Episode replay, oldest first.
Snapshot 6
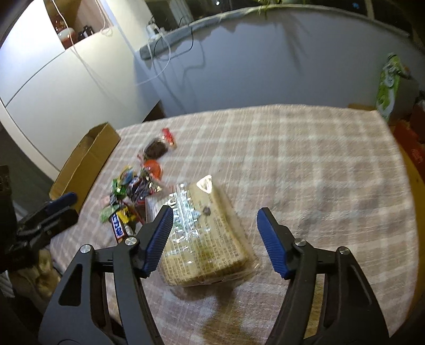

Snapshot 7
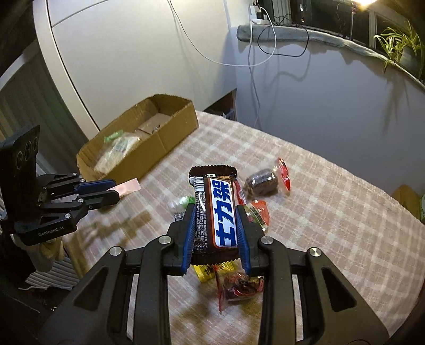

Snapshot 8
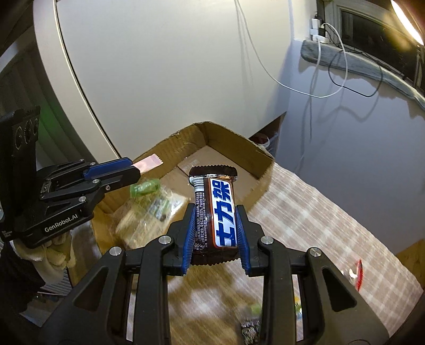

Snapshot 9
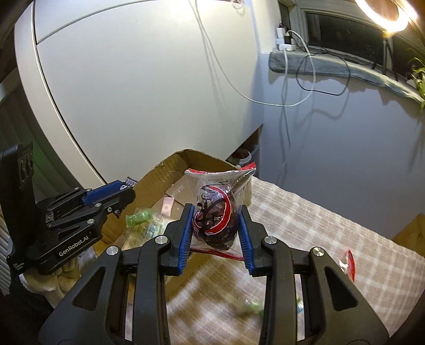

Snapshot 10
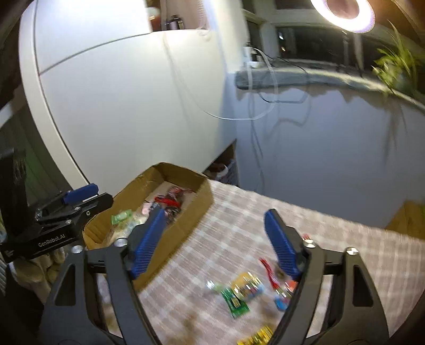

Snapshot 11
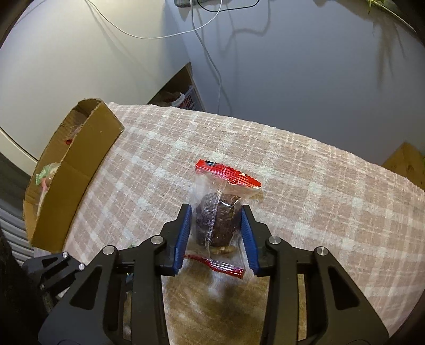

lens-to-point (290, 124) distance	63 centimeters.
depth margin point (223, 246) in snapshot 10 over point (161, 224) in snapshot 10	15 centimeters.
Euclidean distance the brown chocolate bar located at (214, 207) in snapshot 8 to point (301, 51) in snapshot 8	59 centimeters.
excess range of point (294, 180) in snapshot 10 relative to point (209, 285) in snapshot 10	53 centimeters.
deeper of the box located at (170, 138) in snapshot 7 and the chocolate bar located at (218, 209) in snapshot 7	The box.
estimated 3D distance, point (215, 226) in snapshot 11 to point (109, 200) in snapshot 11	15 centimeters.
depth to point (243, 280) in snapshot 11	10 centimeters.
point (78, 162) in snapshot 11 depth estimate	17 centimeters.
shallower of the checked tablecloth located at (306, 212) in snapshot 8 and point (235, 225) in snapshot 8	Point (235, 225) in snapshot 8.
